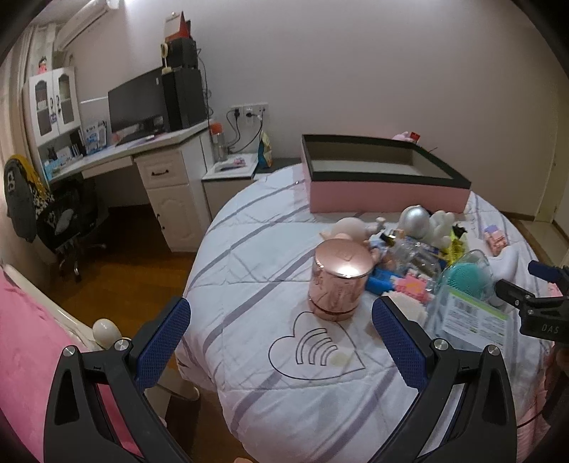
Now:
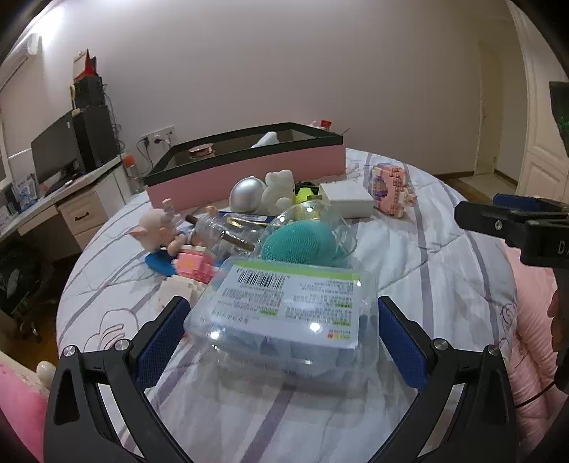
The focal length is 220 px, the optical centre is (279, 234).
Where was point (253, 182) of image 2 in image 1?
[421, 212]
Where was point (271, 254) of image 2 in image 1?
[455, 286]
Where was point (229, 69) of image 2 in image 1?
[331, 61]
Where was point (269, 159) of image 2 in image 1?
[419, 188]
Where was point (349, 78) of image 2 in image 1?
[442, 96]
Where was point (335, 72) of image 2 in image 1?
[430, 88]
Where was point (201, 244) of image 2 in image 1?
[396, 262]
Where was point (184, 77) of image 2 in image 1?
[284, 58]
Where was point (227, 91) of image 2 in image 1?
[326, 82]
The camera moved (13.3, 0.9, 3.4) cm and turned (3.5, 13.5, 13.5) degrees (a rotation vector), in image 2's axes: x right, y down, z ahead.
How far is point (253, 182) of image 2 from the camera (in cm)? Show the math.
Same point in image 1: (421, 212)
Lens distortion: too large to triangulate
Depth ≈ 21.9 cm
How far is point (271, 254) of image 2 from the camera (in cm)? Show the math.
Same point in image 1: (455, 286)
Lens distortion: too large to triangulate
Depth ≈ 14.3 cm
